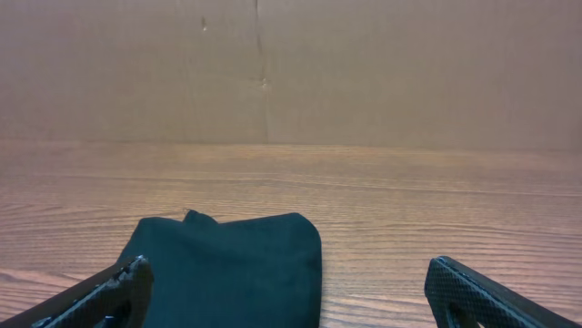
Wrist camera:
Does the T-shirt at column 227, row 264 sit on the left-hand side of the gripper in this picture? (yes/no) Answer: yes
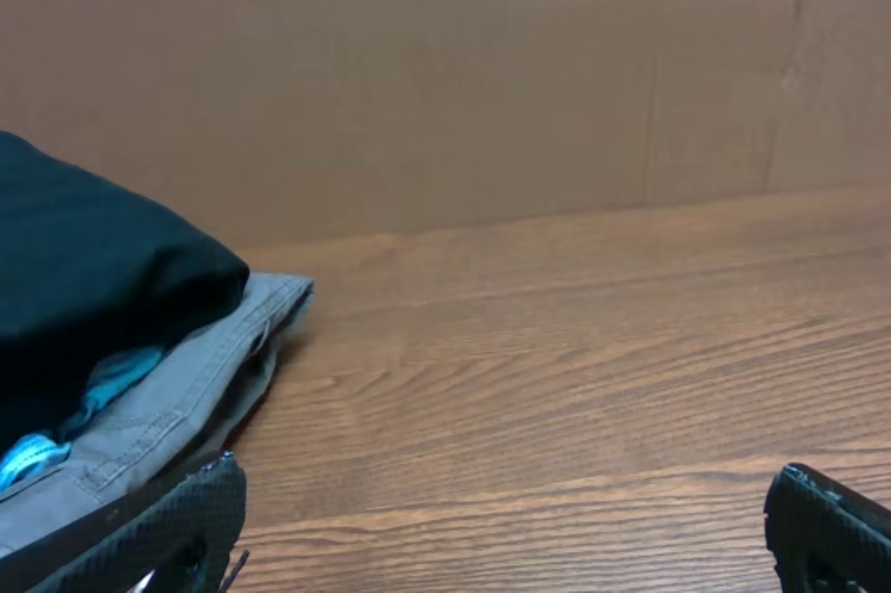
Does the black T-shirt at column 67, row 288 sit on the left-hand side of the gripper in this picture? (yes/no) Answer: yes
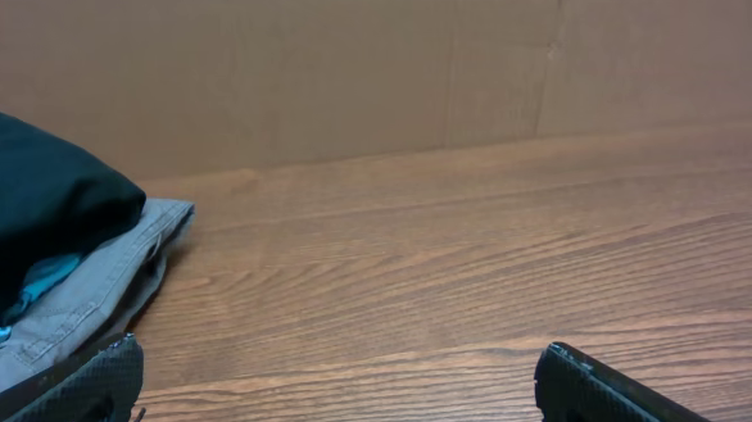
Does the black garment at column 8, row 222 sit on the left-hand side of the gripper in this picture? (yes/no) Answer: yes
